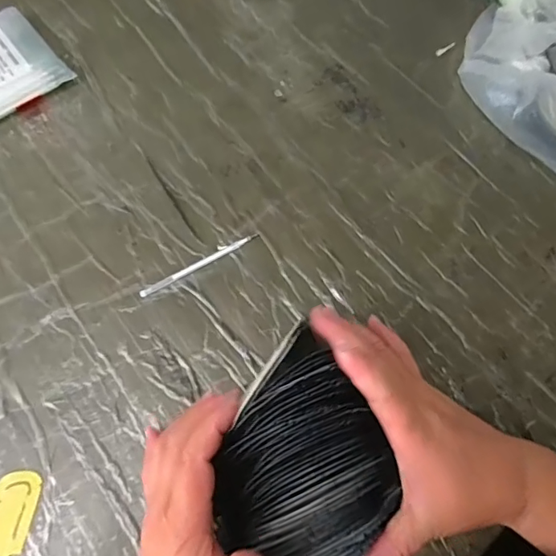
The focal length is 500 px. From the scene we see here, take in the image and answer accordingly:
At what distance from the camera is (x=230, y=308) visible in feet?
1.380

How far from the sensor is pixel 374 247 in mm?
437

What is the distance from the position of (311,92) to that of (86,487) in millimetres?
393

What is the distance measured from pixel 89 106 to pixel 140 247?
161mm

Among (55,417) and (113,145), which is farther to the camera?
(113,145)

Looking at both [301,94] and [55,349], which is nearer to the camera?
[55,349]

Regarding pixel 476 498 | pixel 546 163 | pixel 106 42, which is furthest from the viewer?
pixel 106 42

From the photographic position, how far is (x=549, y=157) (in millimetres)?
452

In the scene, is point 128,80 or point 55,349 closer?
point 55,349

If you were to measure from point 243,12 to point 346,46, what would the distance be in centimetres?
11.8

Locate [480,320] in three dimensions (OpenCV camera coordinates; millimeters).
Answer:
(170, 35, 413)

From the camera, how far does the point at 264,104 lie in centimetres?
47.9

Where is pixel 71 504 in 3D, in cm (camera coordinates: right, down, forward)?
(-14.7, 16.1, 37.7)

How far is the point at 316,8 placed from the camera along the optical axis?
51.3 cm

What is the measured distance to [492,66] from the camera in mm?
442

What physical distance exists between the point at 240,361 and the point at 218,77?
0.281 m

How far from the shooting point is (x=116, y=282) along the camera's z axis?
1.409 feet

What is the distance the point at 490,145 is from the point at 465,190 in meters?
0.056

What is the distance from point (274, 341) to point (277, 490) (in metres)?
0.131

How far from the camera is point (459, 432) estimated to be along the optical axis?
0.315m

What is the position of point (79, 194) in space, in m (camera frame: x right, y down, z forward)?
(-0.181, -0.077, 0.455)

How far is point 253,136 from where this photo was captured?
1.537 feet

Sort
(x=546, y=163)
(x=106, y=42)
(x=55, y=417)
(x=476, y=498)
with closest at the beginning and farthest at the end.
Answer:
(x=476, y=498), (x=55, y=417), (x=546, y=163), (x=106, y=42)
